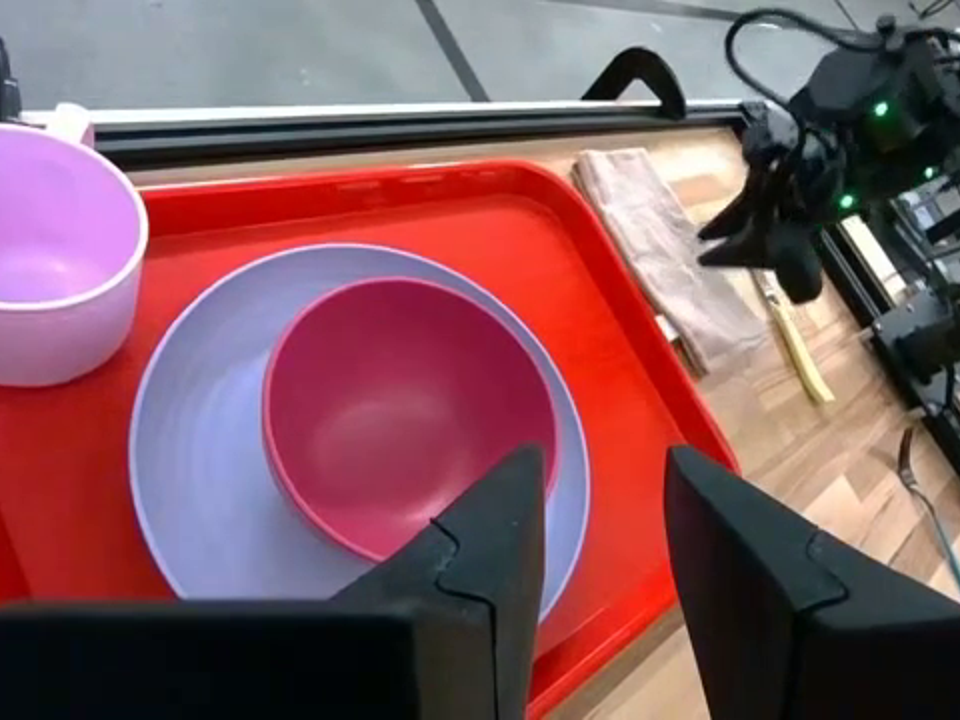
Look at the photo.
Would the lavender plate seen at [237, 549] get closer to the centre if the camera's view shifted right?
No.
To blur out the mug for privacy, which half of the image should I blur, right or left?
Left.
